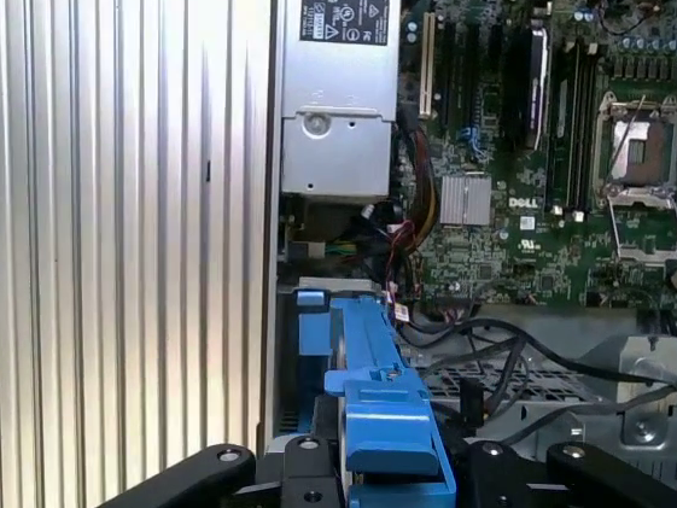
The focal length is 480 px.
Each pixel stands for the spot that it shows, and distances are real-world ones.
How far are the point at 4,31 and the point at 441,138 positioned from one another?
413mm

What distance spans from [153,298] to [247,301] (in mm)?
91

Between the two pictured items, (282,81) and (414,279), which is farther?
(414,279)

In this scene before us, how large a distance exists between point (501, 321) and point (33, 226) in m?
0.472

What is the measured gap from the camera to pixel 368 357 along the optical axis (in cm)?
17.1

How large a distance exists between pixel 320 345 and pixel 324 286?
37 millimetres

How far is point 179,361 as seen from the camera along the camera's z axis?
0.465 m

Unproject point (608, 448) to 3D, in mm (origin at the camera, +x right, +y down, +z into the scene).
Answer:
(207, 149, 361)

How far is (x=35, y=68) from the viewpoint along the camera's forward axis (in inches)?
17.36

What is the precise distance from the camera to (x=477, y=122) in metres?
0.436

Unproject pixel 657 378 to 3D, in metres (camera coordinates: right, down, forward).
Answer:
(0.246, 0.096, 0.365)

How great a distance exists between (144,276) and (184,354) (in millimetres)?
86

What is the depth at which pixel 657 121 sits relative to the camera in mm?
441

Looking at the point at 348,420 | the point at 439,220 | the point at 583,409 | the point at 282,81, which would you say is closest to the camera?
the point at 348,420

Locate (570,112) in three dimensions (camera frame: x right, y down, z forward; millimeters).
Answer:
(210, -128, 437)

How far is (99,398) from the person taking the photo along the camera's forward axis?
0.466 m

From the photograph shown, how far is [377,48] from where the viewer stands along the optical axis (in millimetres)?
284

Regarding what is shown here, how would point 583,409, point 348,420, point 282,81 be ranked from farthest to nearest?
point 583,409
point 282,81
point 348,420

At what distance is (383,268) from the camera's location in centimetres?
39.7

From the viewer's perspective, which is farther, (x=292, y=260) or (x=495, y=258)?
(x=495, y=258)

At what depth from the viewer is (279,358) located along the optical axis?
11.78 inches

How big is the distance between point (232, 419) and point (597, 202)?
0.409 meters

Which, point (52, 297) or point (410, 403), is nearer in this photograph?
point (410, 403)
